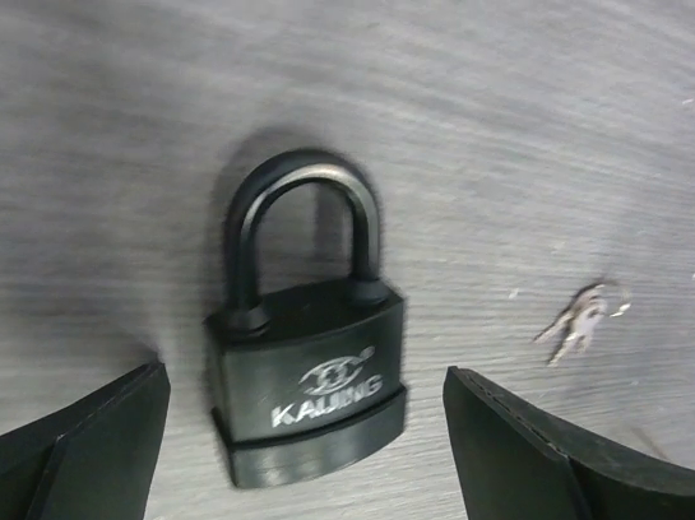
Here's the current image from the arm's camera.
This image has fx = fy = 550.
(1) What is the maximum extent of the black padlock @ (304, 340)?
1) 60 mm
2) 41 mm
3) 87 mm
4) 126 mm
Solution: 3) 87 mm
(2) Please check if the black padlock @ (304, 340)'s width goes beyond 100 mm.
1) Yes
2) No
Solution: 2) No
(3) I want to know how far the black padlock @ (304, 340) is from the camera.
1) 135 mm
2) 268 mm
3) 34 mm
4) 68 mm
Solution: 1) 135 mm
